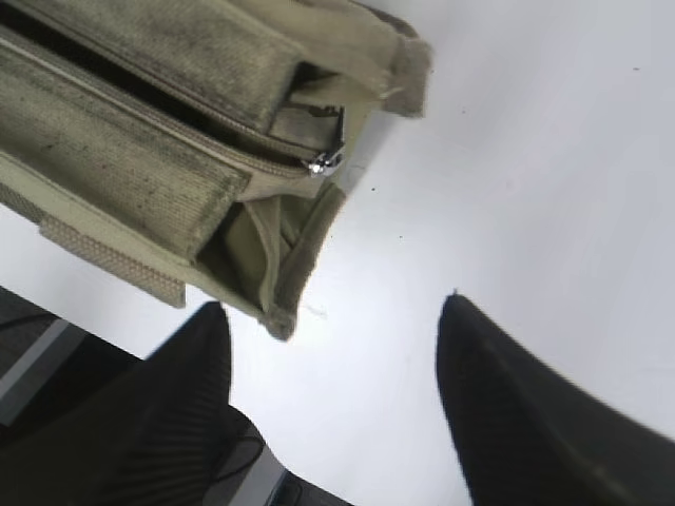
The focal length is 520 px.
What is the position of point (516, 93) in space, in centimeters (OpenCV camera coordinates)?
(10.7, -8.6, 31.6)

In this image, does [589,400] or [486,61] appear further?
[486,61]

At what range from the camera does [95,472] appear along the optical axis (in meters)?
0.061

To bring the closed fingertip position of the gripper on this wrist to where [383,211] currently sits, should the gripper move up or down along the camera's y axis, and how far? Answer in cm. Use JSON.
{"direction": "up", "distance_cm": 4.0}

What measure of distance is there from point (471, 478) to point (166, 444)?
0.057 m

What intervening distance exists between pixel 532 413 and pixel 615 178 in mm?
290

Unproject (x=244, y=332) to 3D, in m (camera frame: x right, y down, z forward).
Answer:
(-0.065, 0.068, 0.354)

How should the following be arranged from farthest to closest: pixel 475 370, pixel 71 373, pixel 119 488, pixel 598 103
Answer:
pixel 71 373 > pixel 598 103 > pixel 475 370 > pixel 119 488

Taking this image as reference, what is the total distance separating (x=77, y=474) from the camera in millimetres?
61

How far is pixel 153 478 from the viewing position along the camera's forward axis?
0.074 meters

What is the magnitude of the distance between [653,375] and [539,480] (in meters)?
0.326

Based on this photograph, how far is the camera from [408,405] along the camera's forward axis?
13.87 inches

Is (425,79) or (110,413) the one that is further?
(425,79)

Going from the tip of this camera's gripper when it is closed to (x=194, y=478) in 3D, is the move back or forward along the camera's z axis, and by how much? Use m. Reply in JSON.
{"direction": "back", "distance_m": 0.026}

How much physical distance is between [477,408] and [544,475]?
0.029m

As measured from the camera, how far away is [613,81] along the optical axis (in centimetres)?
31.1

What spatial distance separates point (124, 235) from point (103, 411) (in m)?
0.097

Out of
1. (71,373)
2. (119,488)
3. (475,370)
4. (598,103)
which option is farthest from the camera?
(71,373)

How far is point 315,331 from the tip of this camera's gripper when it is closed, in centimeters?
23.3

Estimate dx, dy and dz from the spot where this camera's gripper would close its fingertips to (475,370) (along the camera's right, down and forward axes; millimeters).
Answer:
(26, -1, -27)

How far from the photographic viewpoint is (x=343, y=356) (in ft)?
1.152

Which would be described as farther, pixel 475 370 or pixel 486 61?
pixel 486 61

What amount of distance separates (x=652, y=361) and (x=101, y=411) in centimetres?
35.3

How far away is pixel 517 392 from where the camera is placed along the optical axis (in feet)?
0.261

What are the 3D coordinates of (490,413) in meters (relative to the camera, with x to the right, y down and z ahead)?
(0.025, 0.030, 0.088)

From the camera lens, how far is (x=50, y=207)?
0.168 m

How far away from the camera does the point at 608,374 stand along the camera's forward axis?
1.108 ft
